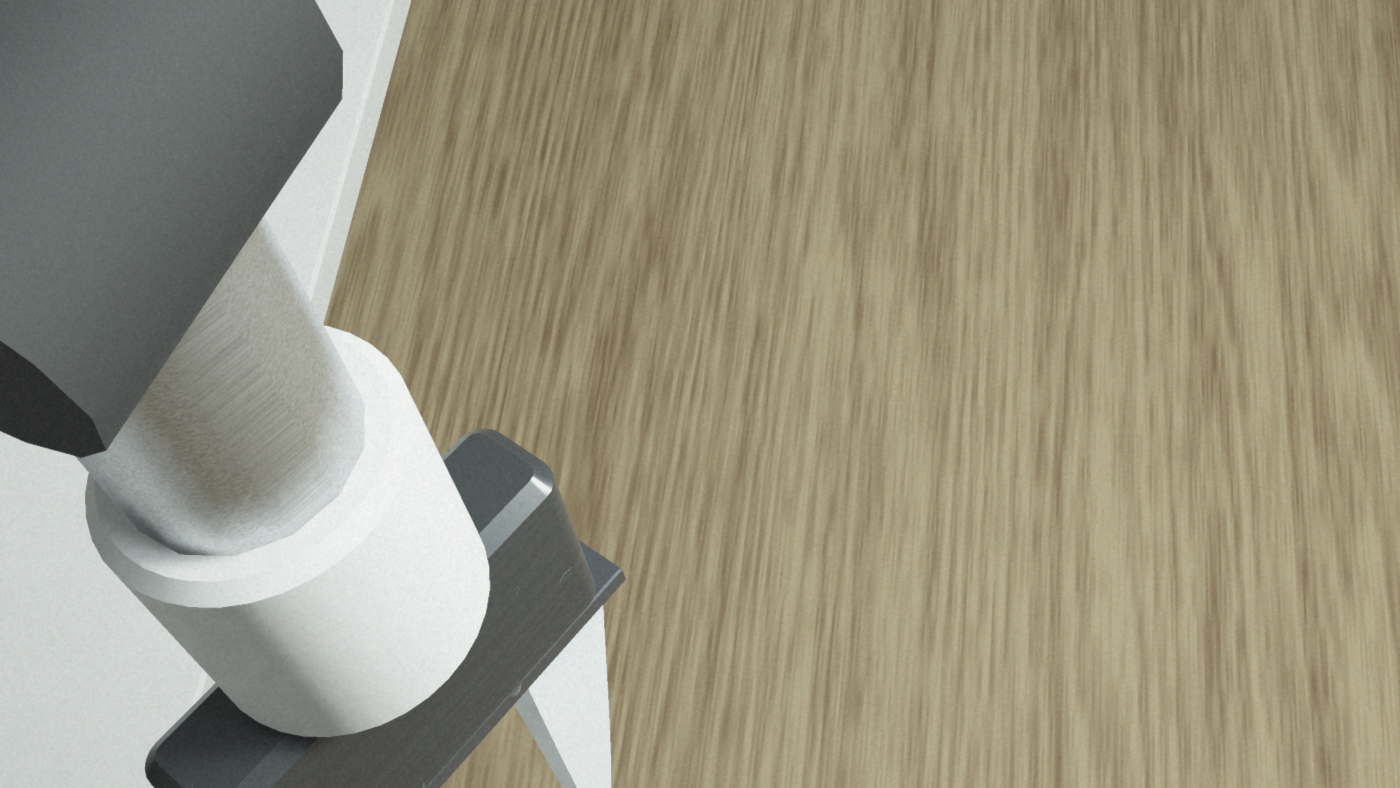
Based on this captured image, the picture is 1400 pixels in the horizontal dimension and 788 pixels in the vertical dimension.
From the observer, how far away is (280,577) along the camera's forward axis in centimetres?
23.4

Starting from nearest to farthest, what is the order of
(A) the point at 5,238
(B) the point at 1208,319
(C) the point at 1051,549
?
(A) the point at 5,238, (C) the point at 1051,549, (B) the point at 1208,319

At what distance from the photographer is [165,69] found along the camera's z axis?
0.175 m

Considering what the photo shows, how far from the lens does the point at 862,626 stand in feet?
4.035

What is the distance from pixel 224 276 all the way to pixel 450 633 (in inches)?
3.81

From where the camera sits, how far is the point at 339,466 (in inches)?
9.38

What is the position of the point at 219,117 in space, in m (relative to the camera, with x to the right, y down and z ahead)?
(-0.058, -0.034, 0.181)

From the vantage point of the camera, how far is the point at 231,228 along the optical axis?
7.50 inches

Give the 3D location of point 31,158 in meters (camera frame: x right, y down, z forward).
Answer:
(-0.074, -0.026, 0.165)

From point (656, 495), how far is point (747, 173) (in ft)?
1.112

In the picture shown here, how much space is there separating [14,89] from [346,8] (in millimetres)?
600

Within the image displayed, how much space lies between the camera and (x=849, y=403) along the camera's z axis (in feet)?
4.321

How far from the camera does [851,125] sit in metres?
1.445

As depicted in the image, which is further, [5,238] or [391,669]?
[391,669]

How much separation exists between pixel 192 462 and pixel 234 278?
0.031 metres

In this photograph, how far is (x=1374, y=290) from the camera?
1384 mm

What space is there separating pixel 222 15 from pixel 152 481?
0.240 ft

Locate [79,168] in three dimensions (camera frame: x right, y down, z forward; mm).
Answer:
(-70, -25, 168)

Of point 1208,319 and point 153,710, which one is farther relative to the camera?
point 1208,319

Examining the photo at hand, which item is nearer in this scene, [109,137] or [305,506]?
[109,137]

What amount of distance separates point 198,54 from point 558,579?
0.174 metres

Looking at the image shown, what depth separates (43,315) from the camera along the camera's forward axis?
166 mm

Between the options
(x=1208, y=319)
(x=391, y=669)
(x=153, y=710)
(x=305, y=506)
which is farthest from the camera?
(x=1208, y=319)
